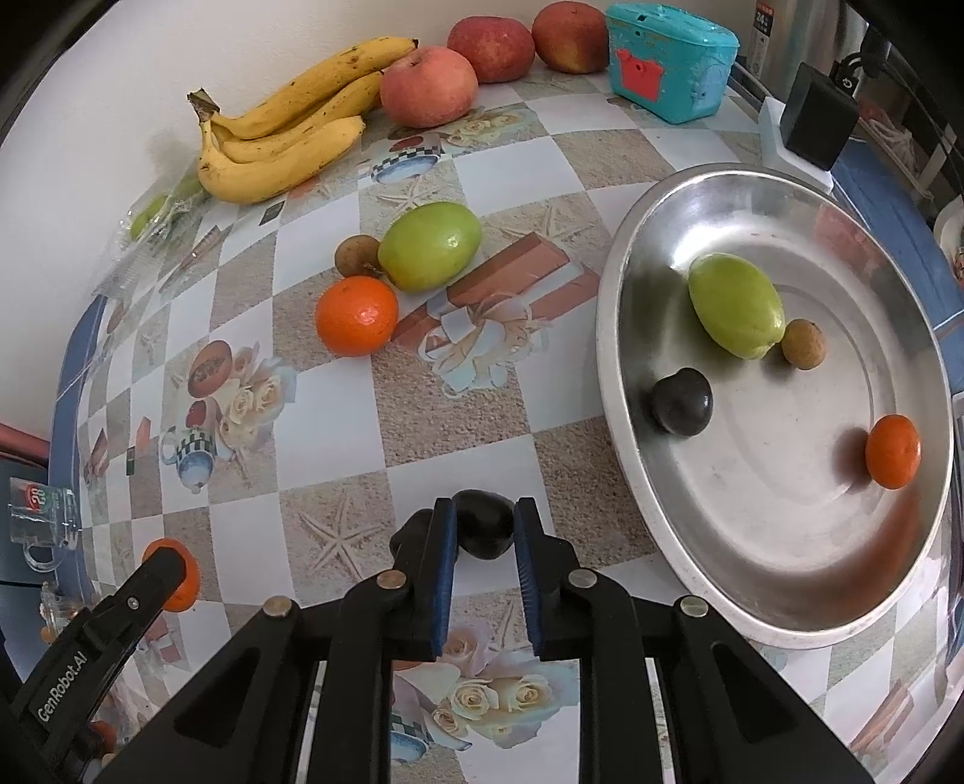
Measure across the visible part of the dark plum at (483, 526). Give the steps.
Actual size ≈ 2.6 cm
Edges: (482, 490), (484, 560)
Size in pixels = √((484 - 482)² + (560 - 490)²) = 70 px
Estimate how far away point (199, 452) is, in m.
0.188
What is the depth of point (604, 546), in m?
0.135
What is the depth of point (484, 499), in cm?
12.9
